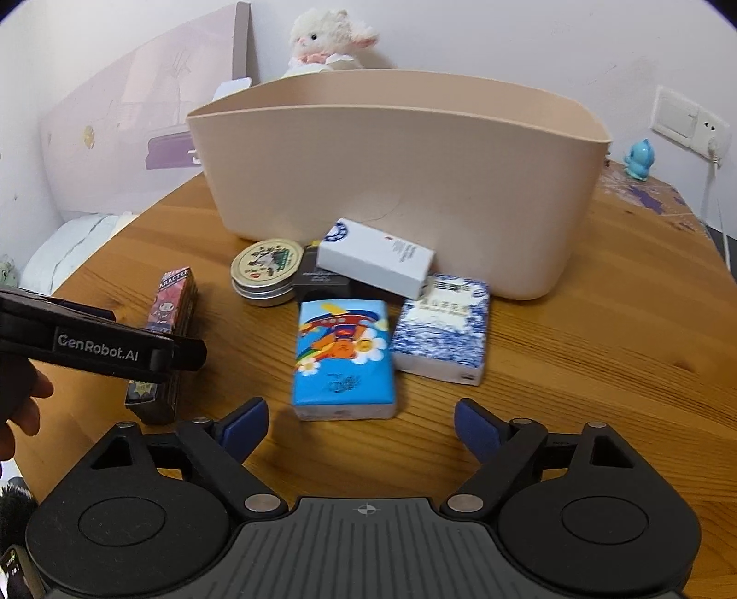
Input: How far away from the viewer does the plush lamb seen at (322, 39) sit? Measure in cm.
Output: 40.8 cm
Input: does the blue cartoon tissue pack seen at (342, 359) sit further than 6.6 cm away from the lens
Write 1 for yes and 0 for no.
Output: 1
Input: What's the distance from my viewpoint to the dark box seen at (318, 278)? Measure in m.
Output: 0.191 m
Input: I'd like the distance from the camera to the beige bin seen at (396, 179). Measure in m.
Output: 0.168 m
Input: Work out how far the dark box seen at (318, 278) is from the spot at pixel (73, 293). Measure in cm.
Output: 28.2 cm
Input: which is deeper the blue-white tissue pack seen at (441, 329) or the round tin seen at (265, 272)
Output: The round tin
